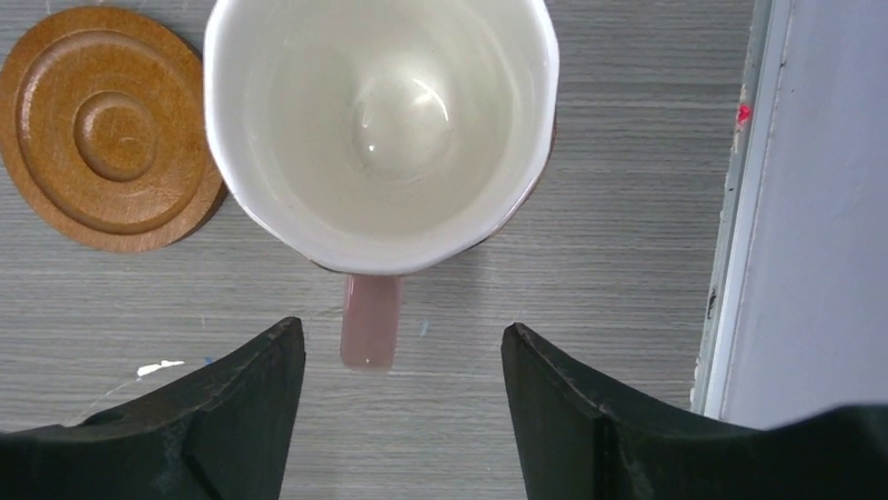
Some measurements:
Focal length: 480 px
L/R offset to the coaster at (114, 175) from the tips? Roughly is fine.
14 cm left

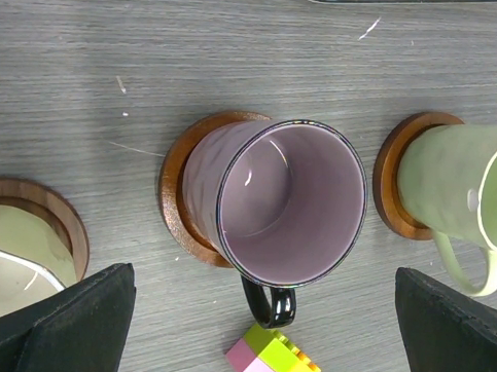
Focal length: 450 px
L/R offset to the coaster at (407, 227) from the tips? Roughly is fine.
12 cm right

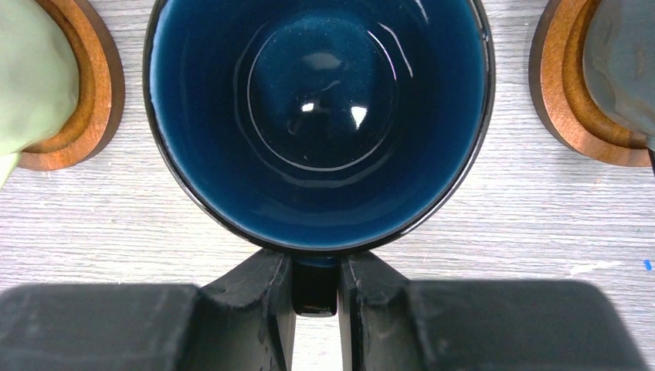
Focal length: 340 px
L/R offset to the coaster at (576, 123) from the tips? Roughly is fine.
13 cm right

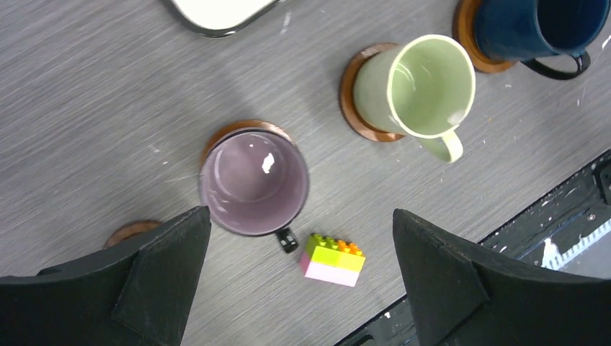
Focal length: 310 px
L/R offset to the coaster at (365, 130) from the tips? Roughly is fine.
7 cm right

